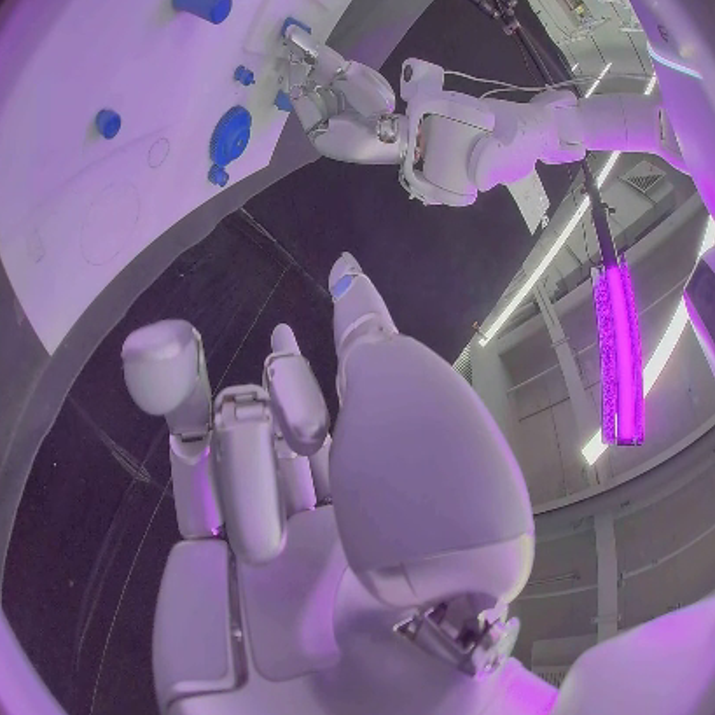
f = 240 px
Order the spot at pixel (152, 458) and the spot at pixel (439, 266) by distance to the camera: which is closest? the spot at pixel (152, 458)
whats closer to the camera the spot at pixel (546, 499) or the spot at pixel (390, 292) the spot at pixel (390, 292)
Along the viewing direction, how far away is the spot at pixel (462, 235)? approx. 104 centimetres
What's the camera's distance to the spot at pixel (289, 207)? approx. 92 centimetres
